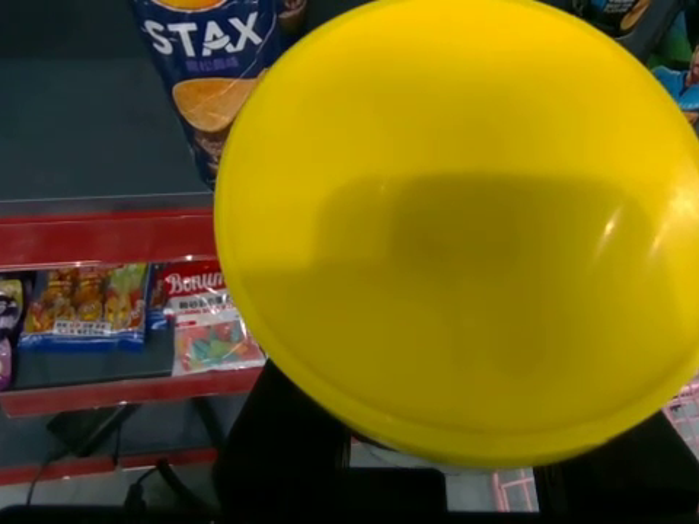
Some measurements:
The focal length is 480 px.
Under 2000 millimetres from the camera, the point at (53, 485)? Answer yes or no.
Yes.
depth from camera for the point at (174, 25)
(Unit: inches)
Its depth is about 8.6 inches.
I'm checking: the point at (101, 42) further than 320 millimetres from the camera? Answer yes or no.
Yes.
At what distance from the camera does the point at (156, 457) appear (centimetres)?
Roughly 104.7 centimetres from the viewpoint.
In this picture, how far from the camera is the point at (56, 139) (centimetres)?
Its depth is about 36.5 centimetres.
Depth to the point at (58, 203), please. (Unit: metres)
I'd say 0.340 metres.
